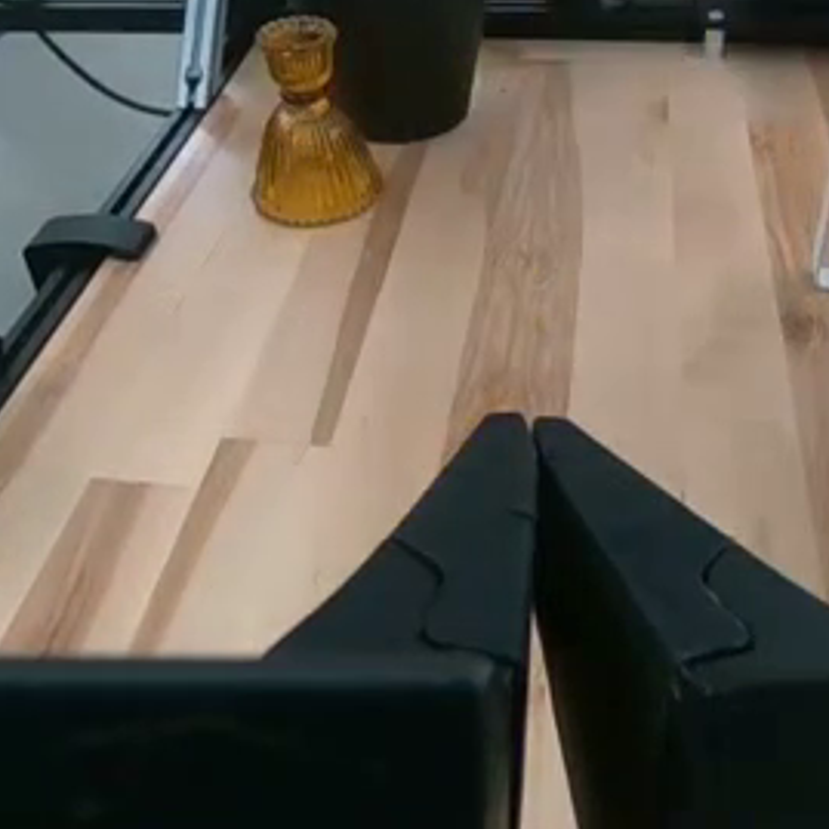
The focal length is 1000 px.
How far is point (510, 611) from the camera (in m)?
0.063
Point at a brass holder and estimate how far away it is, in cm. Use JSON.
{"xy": [315, 189], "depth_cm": 50.4}
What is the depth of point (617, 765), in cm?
7.0
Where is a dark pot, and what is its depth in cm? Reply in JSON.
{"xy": [411, 16], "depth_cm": 51.2}
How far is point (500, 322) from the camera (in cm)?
43.7
